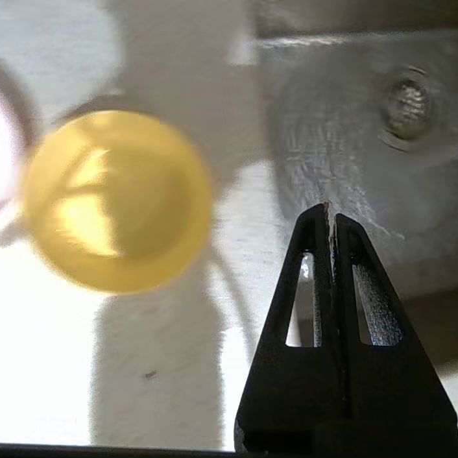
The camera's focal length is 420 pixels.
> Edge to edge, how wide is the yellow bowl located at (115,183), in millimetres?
118 mm
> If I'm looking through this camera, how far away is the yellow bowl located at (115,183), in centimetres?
31.8 cm
